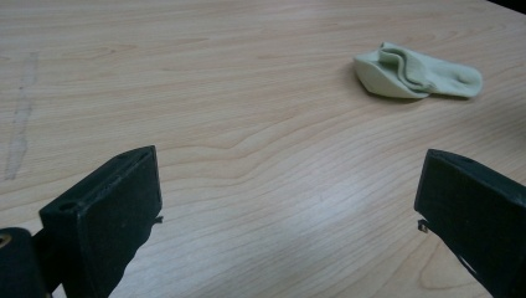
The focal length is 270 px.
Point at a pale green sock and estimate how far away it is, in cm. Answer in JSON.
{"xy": [410, 81], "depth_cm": 25.1}
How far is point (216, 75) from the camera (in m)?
0.241
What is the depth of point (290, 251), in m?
0.133
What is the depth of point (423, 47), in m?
0.328
